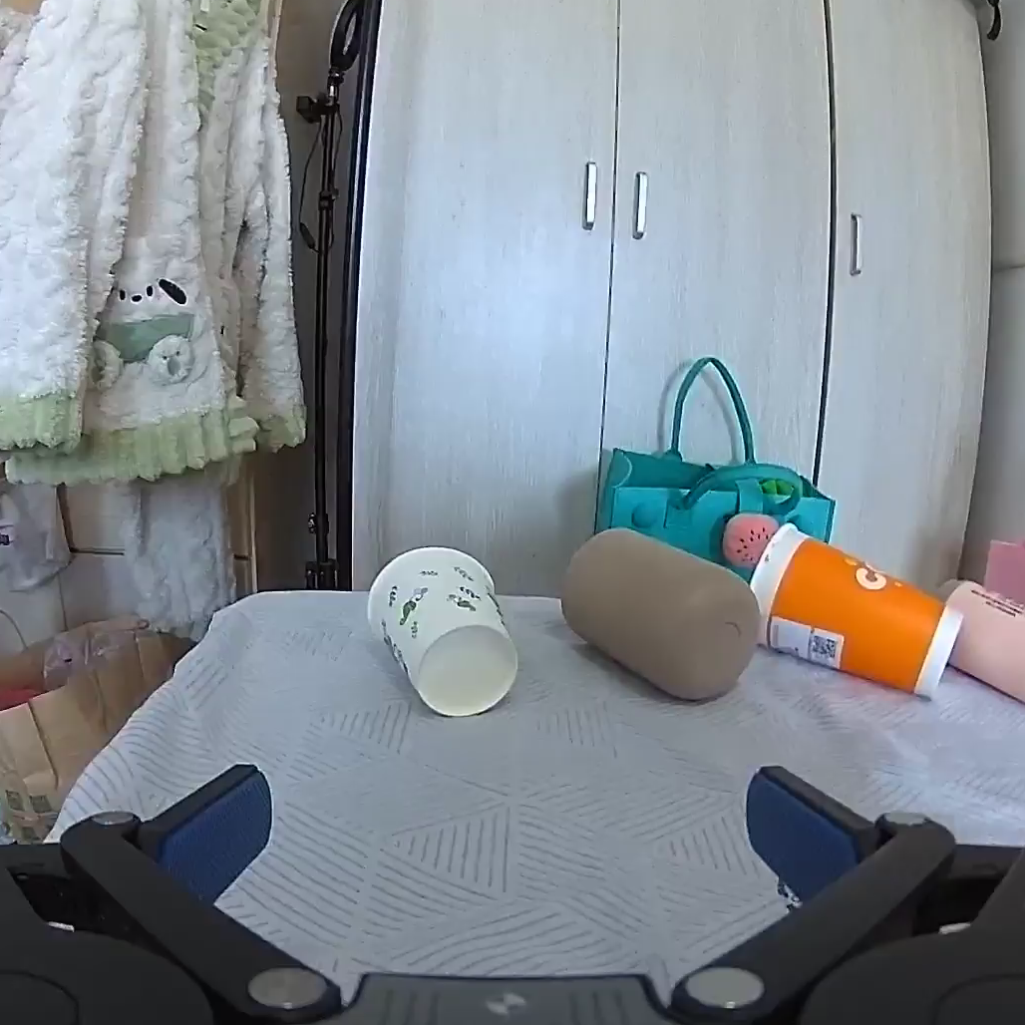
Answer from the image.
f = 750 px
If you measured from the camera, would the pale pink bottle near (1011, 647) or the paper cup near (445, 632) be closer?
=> The paper cup.
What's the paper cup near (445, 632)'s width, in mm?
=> 59 millimeters.
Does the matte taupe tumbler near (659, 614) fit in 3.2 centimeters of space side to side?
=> No.
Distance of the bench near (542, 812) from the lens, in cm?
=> 29.1 centimeters.
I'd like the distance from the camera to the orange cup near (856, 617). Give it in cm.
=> 42.0 centimeters.
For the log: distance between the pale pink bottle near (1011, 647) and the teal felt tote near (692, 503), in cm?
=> 47.6 centimeters.
